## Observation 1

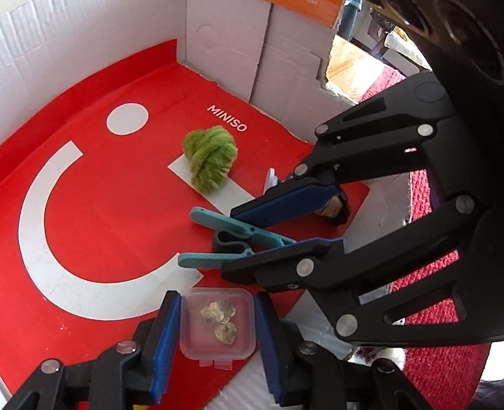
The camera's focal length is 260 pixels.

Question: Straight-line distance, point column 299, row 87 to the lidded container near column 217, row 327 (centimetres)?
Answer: ~15.7 centimetres

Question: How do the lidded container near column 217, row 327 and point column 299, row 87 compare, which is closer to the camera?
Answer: The lidded container near column 217, row 327

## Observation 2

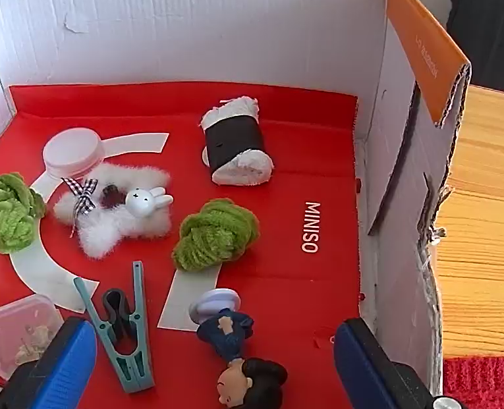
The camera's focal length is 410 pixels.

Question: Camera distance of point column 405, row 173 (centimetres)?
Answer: ~15.4 centimetres

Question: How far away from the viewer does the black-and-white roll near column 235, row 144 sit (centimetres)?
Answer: ~20.8 centimetres

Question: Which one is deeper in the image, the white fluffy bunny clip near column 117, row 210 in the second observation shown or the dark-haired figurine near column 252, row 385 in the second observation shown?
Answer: The white fluffy bunny clip

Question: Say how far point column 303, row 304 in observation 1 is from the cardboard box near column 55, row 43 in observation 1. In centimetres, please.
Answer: ~21.7 centimetres

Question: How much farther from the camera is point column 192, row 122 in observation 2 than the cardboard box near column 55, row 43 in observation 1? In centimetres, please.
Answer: 13.9 centimetres

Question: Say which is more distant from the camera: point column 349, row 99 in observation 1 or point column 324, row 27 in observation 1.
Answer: Point column 349, row 99 in observation 1

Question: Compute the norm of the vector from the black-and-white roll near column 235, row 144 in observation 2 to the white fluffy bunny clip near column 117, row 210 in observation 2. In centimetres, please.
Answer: ~6.9 centimetres

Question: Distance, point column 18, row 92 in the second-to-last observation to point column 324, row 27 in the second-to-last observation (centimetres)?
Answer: ~19.2 centimetres

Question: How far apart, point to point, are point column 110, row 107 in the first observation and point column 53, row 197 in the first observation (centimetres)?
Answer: ~8.3 centimetres

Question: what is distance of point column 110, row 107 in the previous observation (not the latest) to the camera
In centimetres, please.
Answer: ~17.1 centimetres

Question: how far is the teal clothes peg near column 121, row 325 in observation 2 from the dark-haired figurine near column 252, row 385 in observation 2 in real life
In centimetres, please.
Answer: ~5.7 centimetres

